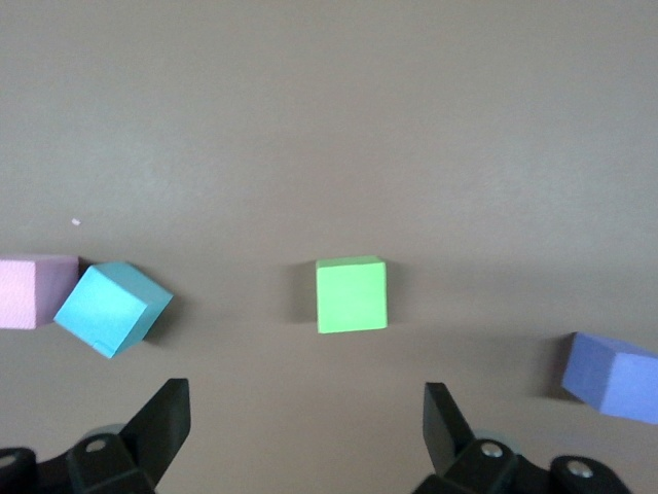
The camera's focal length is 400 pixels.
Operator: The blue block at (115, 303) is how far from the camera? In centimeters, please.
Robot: approximately 34.7 cm
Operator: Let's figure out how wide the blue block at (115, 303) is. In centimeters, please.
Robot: approximately 7.6 cm
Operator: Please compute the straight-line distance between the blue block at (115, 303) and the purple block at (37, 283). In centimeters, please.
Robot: approximately 7.0 cm
